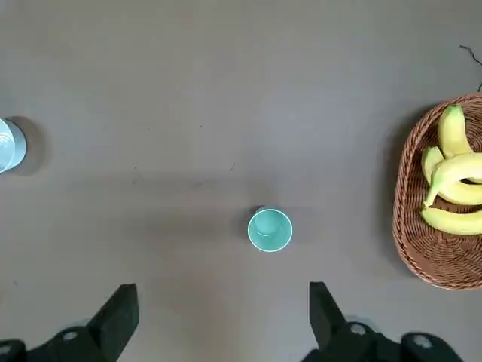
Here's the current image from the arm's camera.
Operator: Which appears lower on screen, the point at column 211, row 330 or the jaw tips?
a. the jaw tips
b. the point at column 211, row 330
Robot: b
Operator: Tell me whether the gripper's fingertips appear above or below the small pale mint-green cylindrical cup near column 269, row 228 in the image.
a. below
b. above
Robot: a
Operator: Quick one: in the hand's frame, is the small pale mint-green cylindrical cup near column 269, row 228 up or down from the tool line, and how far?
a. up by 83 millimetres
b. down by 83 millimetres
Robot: b
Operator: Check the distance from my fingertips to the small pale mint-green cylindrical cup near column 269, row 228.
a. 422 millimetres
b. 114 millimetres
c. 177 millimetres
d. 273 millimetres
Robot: a
